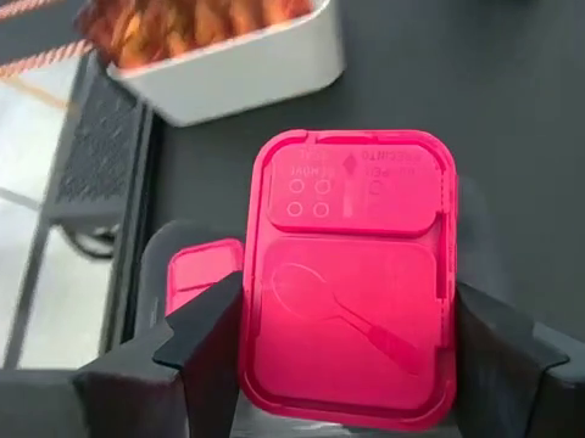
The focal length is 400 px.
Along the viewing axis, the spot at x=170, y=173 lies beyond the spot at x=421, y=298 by 30 cm.
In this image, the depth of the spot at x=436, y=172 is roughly 8 cm.
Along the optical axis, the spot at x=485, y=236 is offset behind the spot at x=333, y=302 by 18 cm.
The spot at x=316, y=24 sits 30 cm from the camera.
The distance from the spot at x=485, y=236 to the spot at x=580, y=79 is 15 cm.
